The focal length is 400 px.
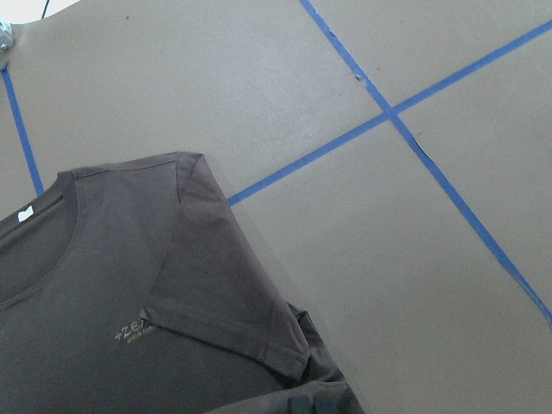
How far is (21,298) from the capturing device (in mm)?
429

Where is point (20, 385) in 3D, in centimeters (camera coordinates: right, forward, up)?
(-25.6, 39.6, -17.9)

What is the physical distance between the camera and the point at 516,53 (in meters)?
0.446

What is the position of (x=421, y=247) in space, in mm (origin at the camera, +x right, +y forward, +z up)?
(140, 387, -41)

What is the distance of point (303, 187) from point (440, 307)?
0.177m

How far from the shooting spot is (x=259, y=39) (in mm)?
507

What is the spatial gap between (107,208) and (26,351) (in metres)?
0.167

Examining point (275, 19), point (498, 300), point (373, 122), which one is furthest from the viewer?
point (275, 19)

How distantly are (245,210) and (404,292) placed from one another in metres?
0.180

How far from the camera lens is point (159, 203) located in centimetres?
44.6

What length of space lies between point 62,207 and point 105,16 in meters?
0.288

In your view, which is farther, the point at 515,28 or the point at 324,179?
the point at 515,28

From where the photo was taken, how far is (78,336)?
40.5cm

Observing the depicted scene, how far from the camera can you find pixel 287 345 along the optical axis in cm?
37.3

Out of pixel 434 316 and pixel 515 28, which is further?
pixel 515 28

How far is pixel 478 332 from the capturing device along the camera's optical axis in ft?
1.161

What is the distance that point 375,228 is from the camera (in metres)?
0.400

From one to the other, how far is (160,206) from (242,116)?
0.141m

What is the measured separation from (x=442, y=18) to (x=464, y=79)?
0.091 meters

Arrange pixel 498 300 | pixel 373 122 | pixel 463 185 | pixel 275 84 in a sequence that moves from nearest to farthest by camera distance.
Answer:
pixel 498 300
pixel 463 185
pixel 373 122
pixel 275 84

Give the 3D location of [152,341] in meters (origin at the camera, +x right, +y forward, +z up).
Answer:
(-0.123, 0.393, -0.133)

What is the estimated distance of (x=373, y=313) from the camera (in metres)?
0.373
